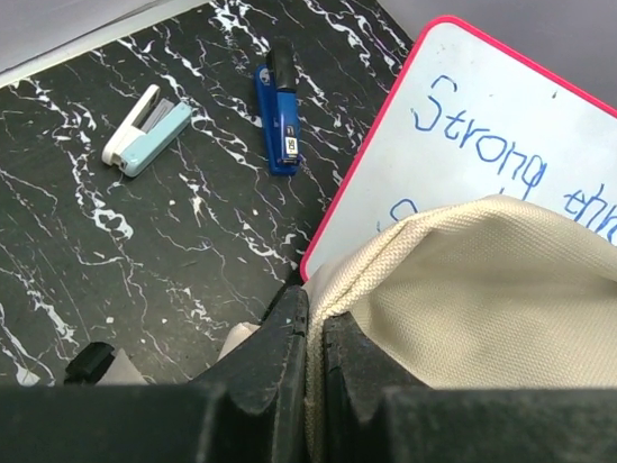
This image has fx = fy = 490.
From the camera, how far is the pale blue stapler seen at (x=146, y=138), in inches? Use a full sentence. Looking through the camera, the pale blue stapler seen at (x=146, y=138) is about 19.6 inches away.
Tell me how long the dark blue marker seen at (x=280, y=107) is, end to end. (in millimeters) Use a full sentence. From one end to the other, the dark blue marker seen at (x=280, y=107) is roughly 149 millimeters.
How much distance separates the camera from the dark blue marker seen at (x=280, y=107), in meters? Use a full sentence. The dark blue marker seen at (x=280, y=107) has a depth from the camera of 0.557 meters.
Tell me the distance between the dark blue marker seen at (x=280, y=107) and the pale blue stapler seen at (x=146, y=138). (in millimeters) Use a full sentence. The dark blue marker seen at (x=280, y=107) and the pale blue stapler seen at (x=146, y=138) sit about 153 millimeters from each other.
